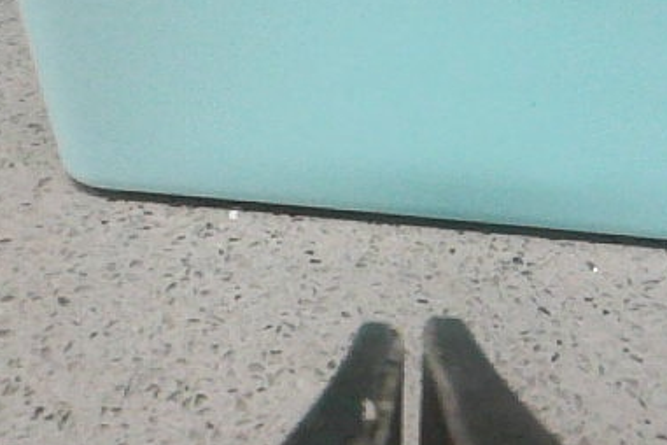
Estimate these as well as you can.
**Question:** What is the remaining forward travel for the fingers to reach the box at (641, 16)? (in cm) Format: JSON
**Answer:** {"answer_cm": 7.5}

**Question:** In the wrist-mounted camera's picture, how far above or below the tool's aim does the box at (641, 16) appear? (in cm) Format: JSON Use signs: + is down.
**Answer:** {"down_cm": -4.2}

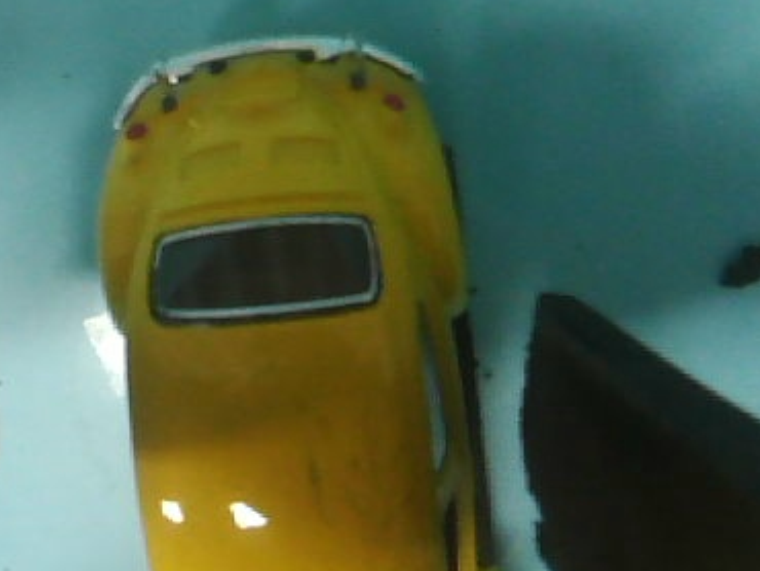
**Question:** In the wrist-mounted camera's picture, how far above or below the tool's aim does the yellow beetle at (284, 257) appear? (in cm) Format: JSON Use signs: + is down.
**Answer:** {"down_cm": -2.2}

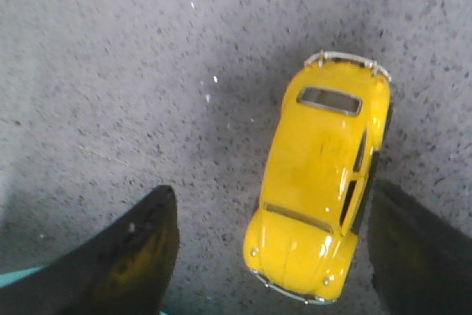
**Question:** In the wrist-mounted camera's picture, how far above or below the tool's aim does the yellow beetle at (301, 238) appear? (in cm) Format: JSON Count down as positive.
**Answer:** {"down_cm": 3.6}

